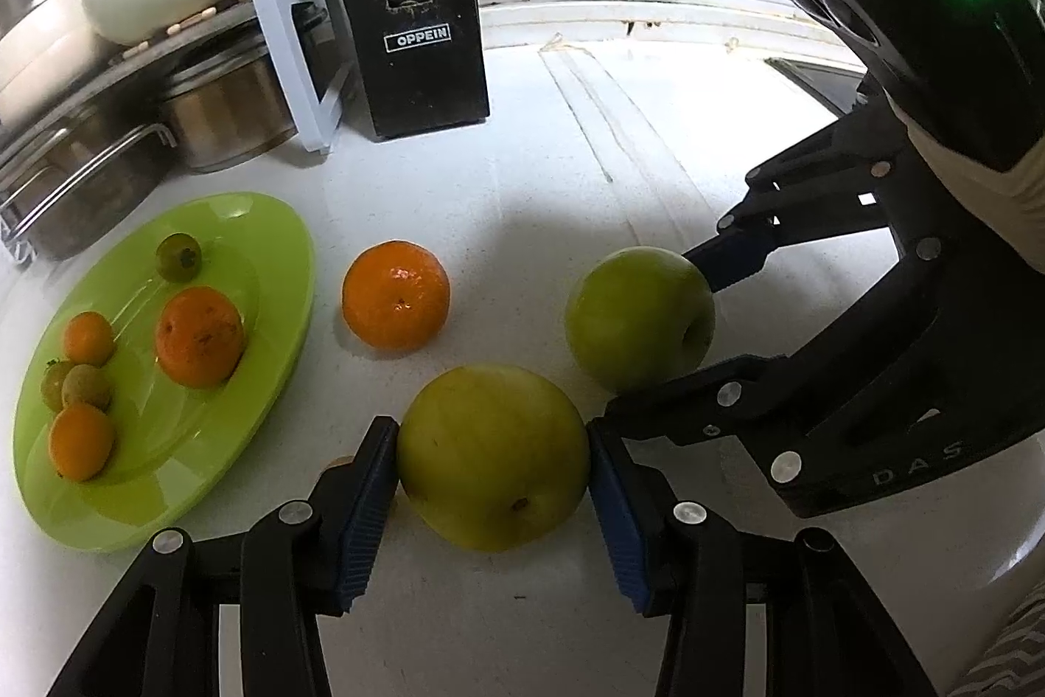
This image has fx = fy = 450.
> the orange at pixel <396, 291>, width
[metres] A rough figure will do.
0.04
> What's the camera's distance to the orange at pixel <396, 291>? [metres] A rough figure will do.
0.16
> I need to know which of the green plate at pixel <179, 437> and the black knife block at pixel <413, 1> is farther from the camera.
black knife block
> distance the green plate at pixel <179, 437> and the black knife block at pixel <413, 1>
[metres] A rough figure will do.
0.27
